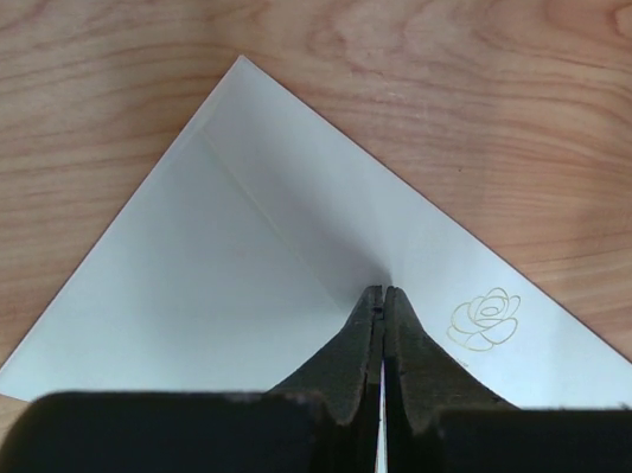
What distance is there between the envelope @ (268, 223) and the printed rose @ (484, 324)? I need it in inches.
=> ~3.3 inches
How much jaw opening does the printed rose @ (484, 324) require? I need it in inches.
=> ~1.0 inches
